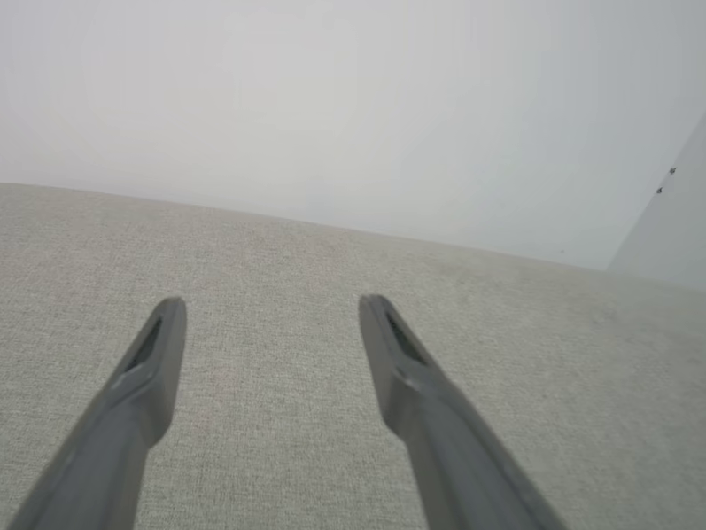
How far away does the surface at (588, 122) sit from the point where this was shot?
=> It's about 71.3cm away.
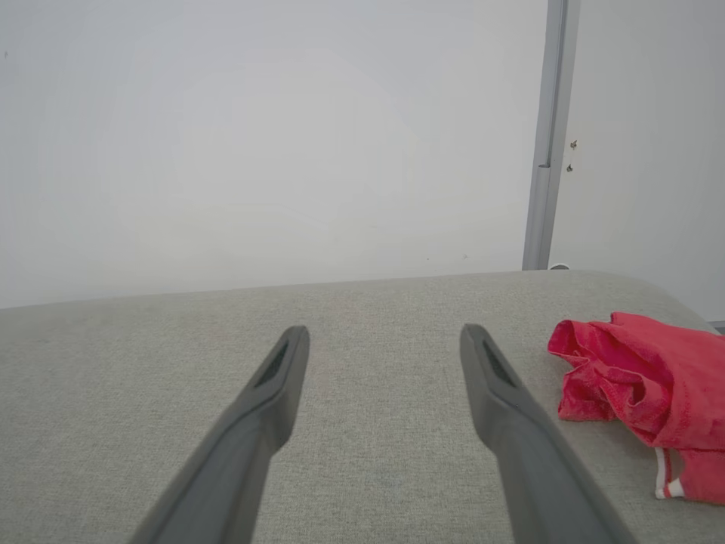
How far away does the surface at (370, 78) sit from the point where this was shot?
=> It's about 53.9cm away.
